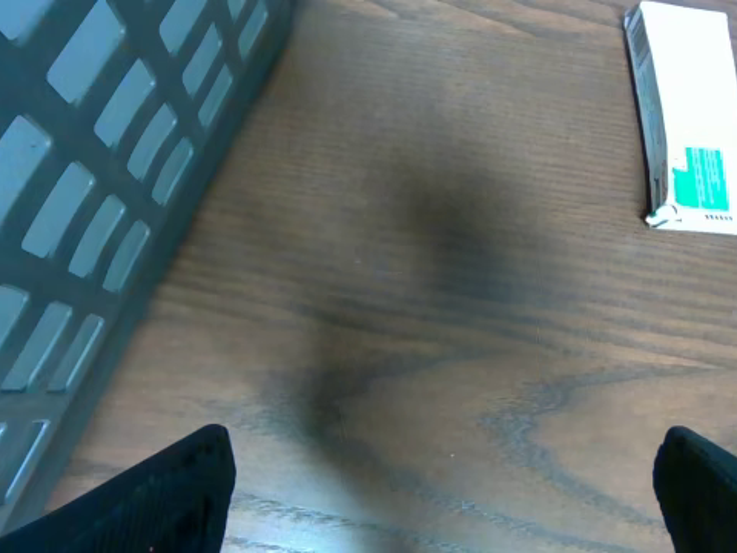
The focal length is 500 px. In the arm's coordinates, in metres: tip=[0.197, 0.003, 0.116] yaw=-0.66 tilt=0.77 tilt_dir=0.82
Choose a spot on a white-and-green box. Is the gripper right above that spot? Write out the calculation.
White-and-green box: pixel (697, 114)
Spot straight below the gripper: (411, 443)
Gap right in the picture ≈ 0.136 m
Gap up in the picture ≈ 0.157 m
Picture right, in the arm's axes = (cos(yaw), sin(yaw)) = (cos(-0.66), sin(-0.66)) = (0.790, -0.613)
Picture up, in the arm's axes = (-sin(yaw), cos(yaw)) = (0.613, 0.790)
Move = gap right × picture right + gap up × picture up = 0.136 × (0.790, -0.613) + 0.157 × (0.613, 0.790) = (0.204, 0.041) m
Target = tip + move = (0.197, 0.003) + (0.204, 0.041) = (0.401, 0.044) m
Distance to move = √(0.204² + 0.041²) = 0.208 m
Lined up (within 0.02 m)? 0.208 ≥ 0.02, so no
